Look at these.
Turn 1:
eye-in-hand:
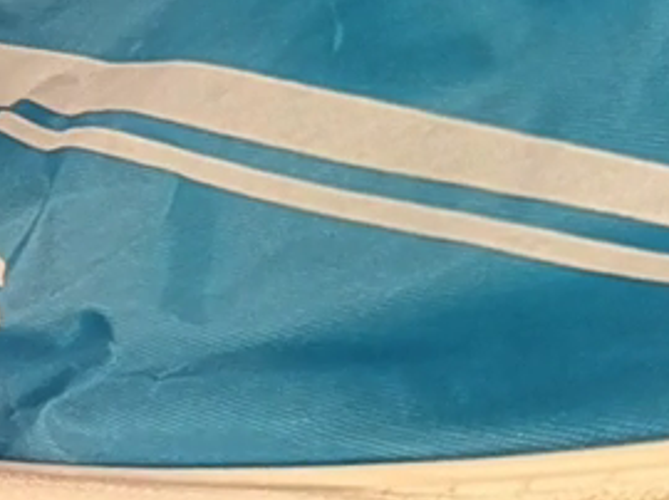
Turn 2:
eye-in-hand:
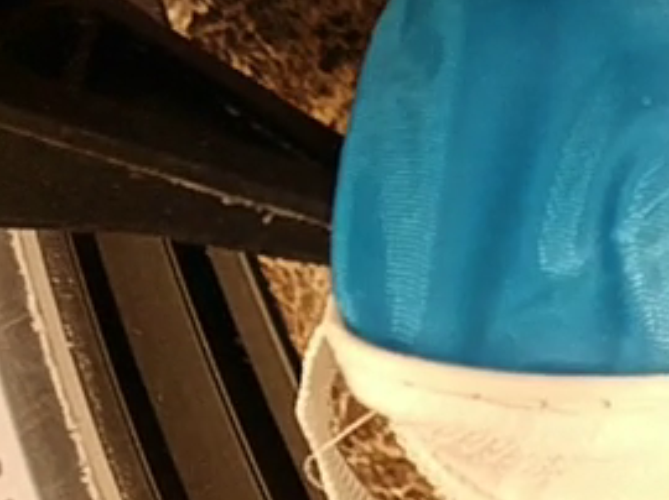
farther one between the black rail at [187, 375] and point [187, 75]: black rail at [187, 375]
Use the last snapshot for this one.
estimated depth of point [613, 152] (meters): 0.092
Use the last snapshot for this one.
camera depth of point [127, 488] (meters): 0.175
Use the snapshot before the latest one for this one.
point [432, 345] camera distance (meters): 0.092
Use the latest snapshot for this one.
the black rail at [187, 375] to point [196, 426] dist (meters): 0.010
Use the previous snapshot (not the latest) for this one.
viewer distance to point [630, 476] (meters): 0.077
